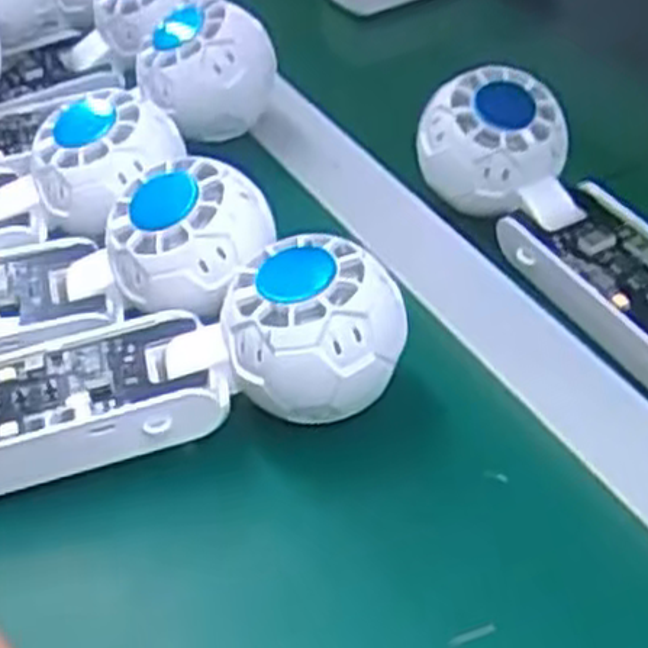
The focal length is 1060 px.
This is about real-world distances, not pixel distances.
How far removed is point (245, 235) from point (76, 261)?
74 millimetres

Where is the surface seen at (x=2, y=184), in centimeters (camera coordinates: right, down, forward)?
(-13.5, -5.9, 44.6)

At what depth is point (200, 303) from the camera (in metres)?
0.379

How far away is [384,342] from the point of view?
35.0 cm

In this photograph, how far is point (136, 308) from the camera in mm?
391

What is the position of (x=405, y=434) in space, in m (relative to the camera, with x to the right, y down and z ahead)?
(0.029, 0.039, 0.372)

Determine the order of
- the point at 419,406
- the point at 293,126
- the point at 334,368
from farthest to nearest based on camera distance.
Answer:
1. the point at 293,126
2. the point at 419,406
3. the point at 334,368

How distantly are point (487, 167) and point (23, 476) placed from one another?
0.735 ft

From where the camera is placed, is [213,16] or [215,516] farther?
[213,16]

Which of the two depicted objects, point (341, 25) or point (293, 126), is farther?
point (341, 25)

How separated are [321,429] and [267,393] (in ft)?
0.095

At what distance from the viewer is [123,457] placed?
14.00 inches

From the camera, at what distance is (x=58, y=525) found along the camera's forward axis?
1.181ft

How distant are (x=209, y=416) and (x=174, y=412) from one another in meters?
0.013

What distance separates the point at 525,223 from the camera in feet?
1.470

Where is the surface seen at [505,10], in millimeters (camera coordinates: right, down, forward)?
(126, -218, 738)

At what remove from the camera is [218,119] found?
0.482 m

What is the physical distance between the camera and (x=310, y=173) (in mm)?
561

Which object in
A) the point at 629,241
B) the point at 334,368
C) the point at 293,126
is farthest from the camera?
the point at 293,126

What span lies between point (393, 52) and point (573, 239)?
1.032 ft

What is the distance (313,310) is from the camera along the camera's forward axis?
13.43 inches

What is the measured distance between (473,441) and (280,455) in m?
0.067

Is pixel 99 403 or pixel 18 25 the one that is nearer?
pixel 99 403
